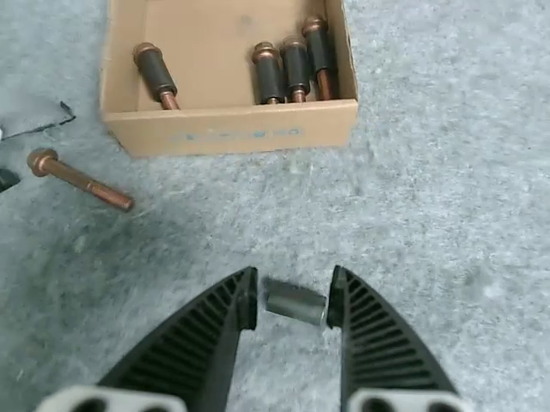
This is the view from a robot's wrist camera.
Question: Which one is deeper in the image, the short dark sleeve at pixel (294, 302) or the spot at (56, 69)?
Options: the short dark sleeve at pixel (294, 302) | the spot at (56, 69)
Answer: the spot at (56, 69)

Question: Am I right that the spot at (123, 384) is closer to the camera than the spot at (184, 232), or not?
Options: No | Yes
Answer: Yes

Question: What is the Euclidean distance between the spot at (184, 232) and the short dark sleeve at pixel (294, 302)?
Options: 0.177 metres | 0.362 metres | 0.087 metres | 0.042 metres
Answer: 0.087 metres

